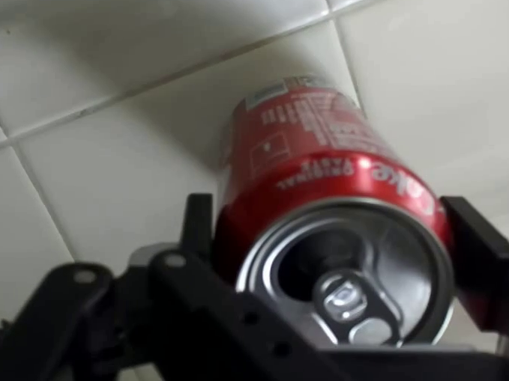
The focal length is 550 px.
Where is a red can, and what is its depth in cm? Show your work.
Position in the image: (333, 224)
Endpoints: (220, 210), (443, 210)
Apparent size = 443 - 220 = 223 px
True size ≈ 5.7 cm
Distance = focal length × true size / apparent size = 550 × 5.7 / 223 = 14.1 cm
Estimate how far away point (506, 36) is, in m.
0.231
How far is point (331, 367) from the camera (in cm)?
7.9
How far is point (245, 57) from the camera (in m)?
0.233
